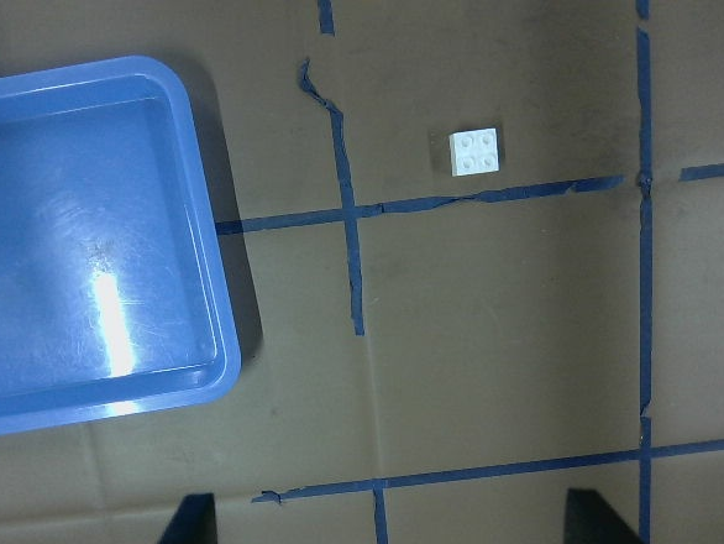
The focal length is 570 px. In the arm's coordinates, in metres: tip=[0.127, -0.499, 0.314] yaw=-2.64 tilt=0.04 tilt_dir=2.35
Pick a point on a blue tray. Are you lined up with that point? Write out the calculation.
Blue tray: at (88, 299)
Going straight down, the gripper lands at: (356, 311)
Offset right in the image ≈ -0.219 m
Offset up in the image ≈ 0.016 m
Image right, in the arm's axes = (cos(yaw), sin(yaw)) = (cos(-2.64), sin(-2.64)) = (-0.877, -0.481)
Image up, in the arm's axes = (-sin(yaw), cos(yaw)) = (0.481, -0.877)
Move = offset right × image right + offset up × image up = -0.219 × (-0.877, -0.481) + 0.016 × (0.481, -0.877) = (0.200, 0.091) m
Target = tip + move = (0.127, -0.499) + (0.200, 0.091) = (0.327, -0.408) m
Distance to move = √(0.200² + 0.091²) = 0.220 m
Lined up (within 0.02 m)? 0.220 ≥ 0.02, so no
